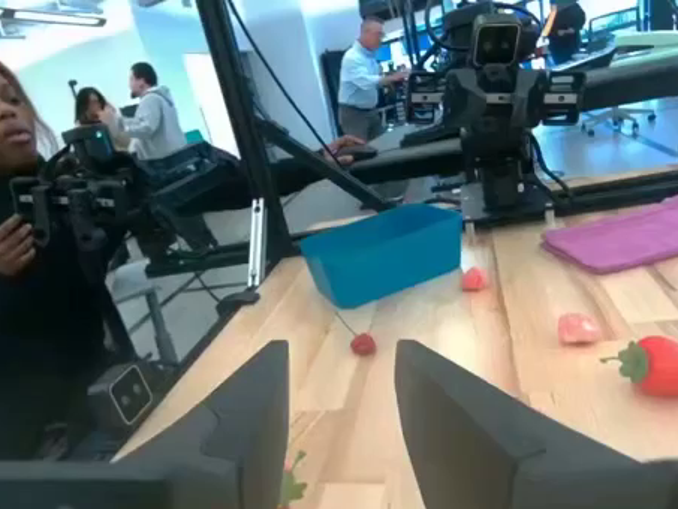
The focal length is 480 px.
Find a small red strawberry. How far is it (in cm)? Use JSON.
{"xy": [657, 366], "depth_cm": 31.6}
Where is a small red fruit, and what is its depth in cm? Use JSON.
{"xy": [475, 277], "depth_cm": 54.8}
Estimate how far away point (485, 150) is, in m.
0.69
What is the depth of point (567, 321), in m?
0.42
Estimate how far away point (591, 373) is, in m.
0.36
